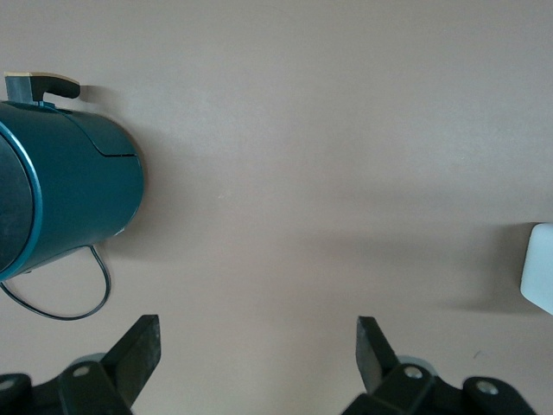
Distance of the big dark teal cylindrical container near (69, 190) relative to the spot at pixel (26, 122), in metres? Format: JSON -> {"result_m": 0.087}
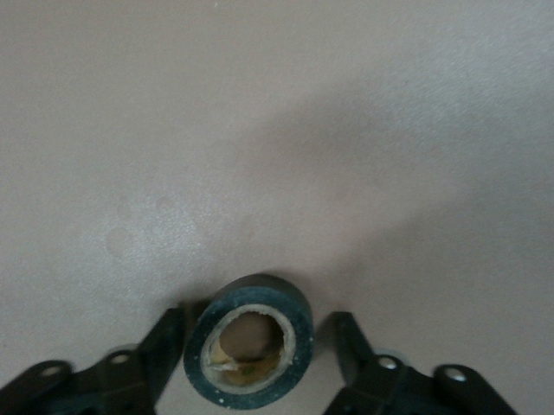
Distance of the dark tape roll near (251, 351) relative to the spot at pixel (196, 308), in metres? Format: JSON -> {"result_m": 0.031}
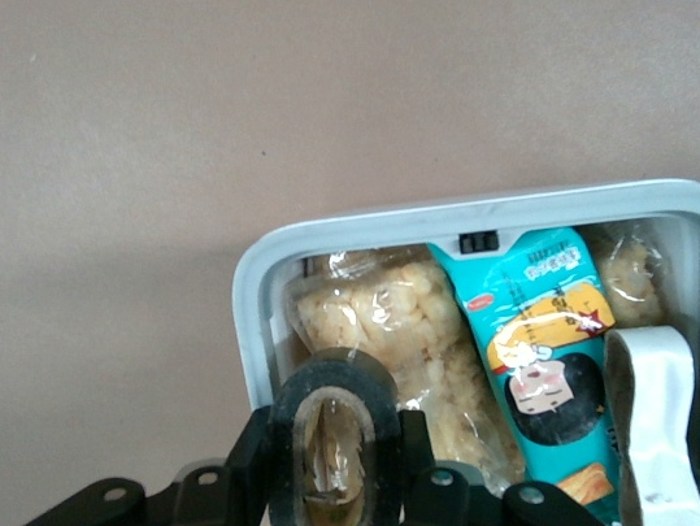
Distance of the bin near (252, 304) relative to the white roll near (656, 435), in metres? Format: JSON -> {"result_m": 0.132}
